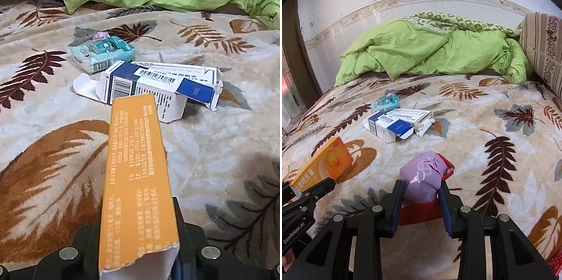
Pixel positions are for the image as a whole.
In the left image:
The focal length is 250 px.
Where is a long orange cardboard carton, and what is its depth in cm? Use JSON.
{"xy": [137, 178], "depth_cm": 8.7}
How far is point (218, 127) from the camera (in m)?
0.244
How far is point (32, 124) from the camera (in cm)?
22.3
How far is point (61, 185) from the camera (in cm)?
17.3
